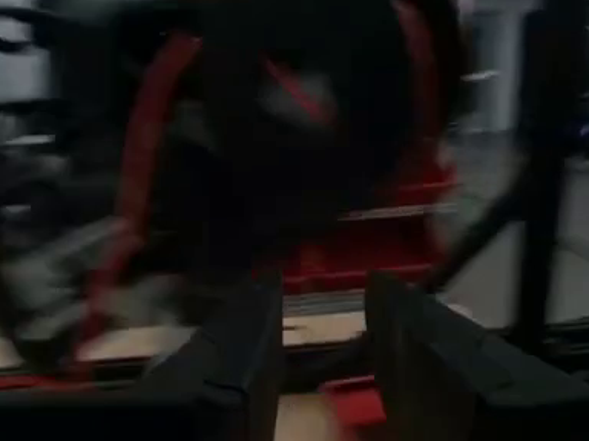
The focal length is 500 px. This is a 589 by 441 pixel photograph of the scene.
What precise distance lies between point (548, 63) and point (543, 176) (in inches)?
4.49

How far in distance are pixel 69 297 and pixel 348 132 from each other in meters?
0.101

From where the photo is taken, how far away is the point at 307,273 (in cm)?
194.8

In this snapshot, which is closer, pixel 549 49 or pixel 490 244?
pixel 549 49

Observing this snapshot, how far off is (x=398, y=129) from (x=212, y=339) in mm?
91

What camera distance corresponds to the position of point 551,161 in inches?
20.22

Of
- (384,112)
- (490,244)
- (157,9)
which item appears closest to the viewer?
(384,112)

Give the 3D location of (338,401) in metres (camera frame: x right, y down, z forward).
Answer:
(0.042, 0.178, 0.492)

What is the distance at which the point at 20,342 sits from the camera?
0.140m

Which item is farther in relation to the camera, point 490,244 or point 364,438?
point 490,244

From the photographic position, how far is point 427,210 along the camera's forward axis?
198.5cm

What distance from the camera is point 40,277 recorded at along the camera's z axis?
0.142 m

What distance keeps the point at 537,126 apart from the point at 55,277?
495mm

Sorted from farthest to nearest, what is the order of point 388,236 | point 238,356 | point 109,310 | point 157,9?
1. point 388,236
2. point 157,9
3. point 109,310
4. point 238,356

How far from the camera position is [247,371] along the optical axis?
0.064m

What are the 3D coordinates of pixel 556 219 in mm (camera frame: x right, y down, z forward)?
(277, -1, 533)

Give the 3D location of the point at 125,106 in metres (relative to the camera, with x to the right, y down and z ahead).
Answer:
(-0.067, -0.045, 0.193)

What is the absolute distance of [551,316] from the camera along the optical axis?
1.890 ft

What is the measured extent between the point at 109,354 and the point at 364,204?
57.4 cm

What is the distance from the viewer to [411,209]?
1.956m

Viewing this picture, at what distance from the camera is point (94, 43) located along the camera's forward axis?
189mm

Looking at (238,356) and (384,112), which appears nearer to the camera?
(238,356)

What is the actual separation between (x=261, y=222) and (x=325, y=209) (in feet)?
0.081
